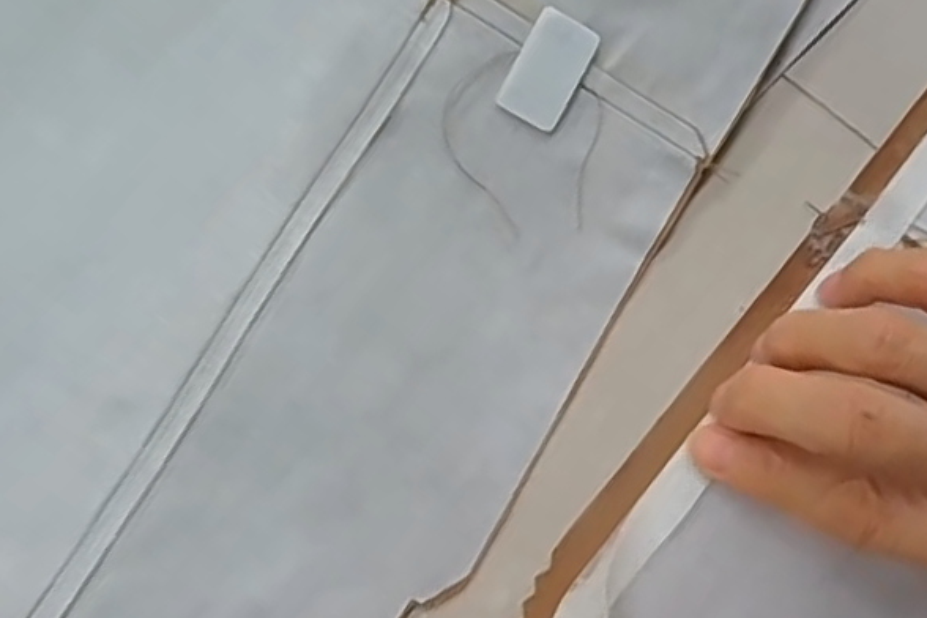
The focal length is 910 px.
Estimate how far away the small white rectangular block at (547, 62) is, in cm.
26.4
